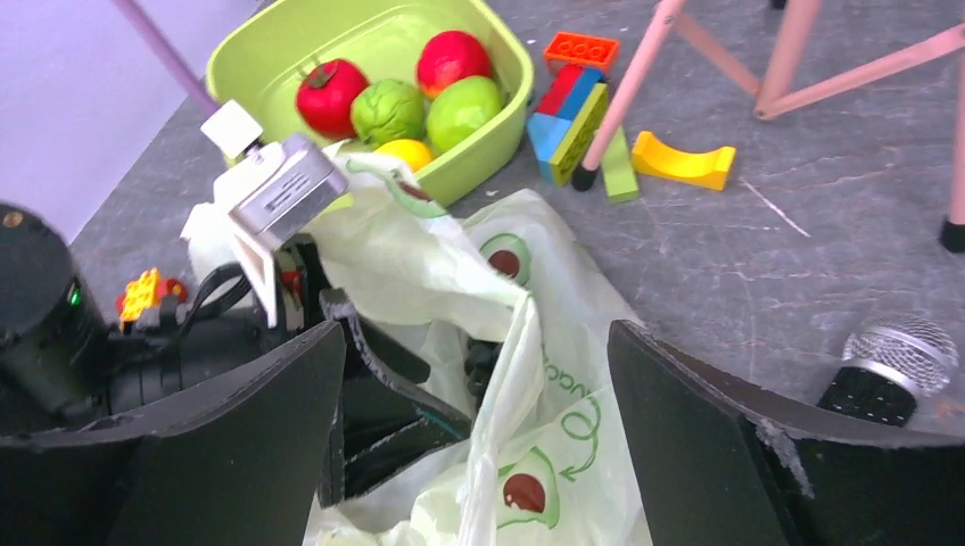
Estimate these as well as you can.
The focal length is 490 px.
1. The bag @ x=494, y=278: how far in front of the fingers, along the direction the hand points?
About 2.7 in along the axis.
